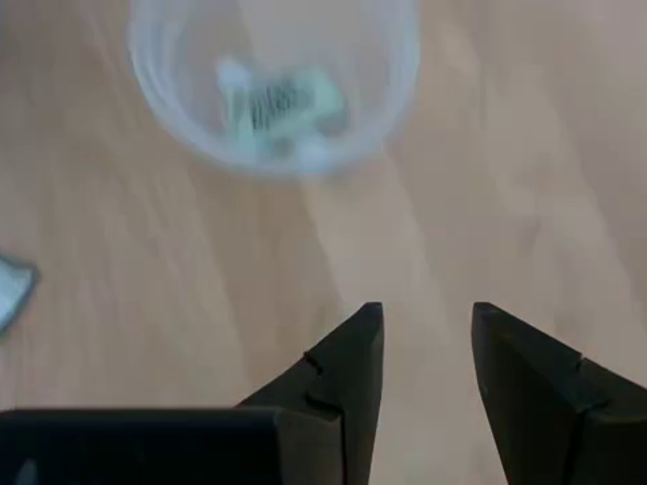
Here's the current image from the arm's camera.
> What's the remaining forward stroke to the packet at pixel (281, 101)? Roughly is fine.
roughly 5 in
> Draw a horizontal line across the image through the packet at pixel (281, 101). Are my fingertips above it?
no
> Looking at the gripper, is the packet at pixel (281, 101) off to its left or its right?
left
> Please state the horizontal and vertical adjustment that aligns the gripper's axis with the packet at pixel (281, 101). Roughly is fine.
left 2 in; up 2 in
